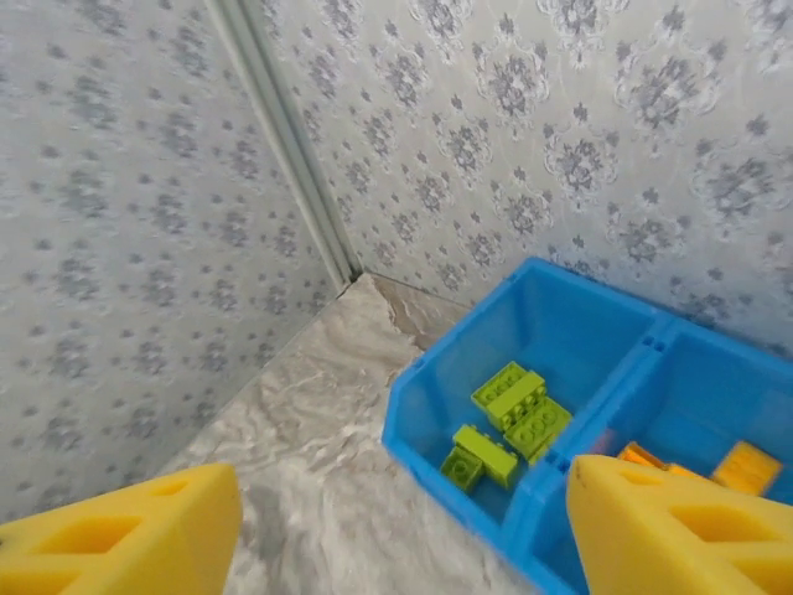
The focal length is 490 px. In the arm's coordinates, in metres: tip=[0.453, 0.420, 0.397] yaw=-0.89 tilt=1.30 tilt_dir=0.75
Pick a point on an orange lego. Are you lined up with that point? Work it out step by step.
Orange lego: at (747, 470)
Spot straight below the gripper: below the image
Offset right in the image ≈ 0.213 m
Offset up in the image ≈ 0.156 m
Image right, in the arm's axes = (cos(yaw), sin(yaw)) = (cos(-0.89), sin(-0.89)) = (0.629, -0.777)
Image up, in the arm's axes = (-sin(yaw), cos(yaw)) = (0.777, 0.629)
Move = offset right × image right + offset up × image up = 0.213 × (0.629, -0.777) + 0.156 × (0.777, 0.629) = (0.255, -0.067) m
Goal = tip + move = (0.453, 0.420) + (0.255, -0.067) = (0.708, 0.353) m
Distance to move = √(0.255² + (-0.067)²) = 0.264 m
Lined up (within 0.02 m)? 0.264 ≥ 0.02, so no
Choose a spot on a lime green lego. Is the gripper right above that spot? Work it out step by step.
Lime green lego: at (499, 464)
Spot straight below the gripper: below the image
Offset right in the image ≈ 0.013 m
Offset up in the image ≈ 0.185 m
Image right, in the arm's axes = (cos(yaw), sin(yaw)) = (cos(-0.89), sin(-0.89)) = (0.629, -0.777)
Image up, in the arm's axes = (-sin(yaw), cos(yaw)) = (0.777, 0.629)
Move = offset right × image right + offset up × image up = 0.013 × (0.629, -0.777) + 0.185 × (0.777, 0.629) = (0.152, 0.106) m
Goal = tip + move = (0.453, 0.420) + (0.152, 0.106) = (0.605, 0.526) m
Distance to move = √(0.152² + 0.106²) = 0.185 m
Lined up (within 0.02 m)? 0.185 ≥ 0.02, so no
